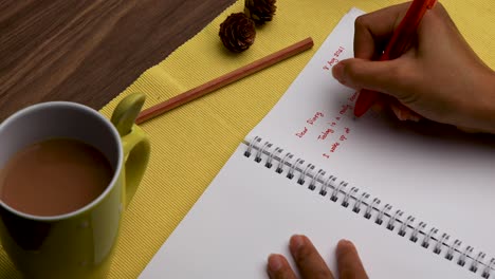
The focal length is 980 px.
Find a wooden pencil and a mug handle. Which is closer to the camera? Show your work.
Wooden pencil: at (224, 79), depth ≈ 80.1 cm
Mug handle: at (131, 142), depth ≈ 65.0 cm
Depths: 65.0 < 80.1
Answer: mug handle
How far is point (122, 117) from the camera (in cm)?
63.9
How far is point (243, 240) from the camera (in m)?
0.722
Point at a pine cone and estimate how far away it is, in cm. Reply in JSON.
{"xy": [237, 32], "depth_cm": 81.3}
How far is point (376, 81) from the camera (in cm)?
76.3
